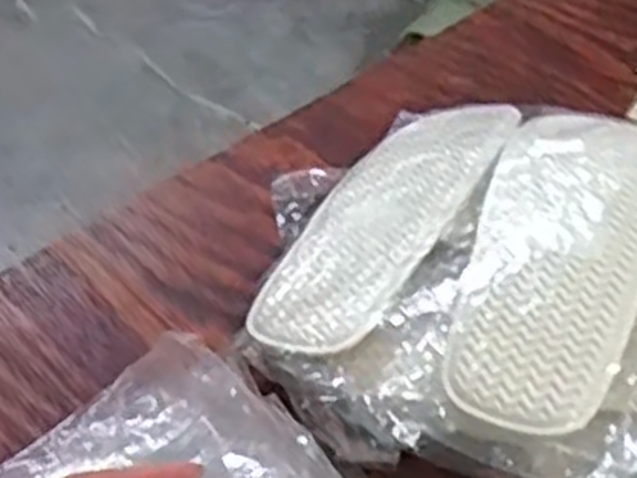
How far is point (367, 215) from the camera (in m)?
0.577
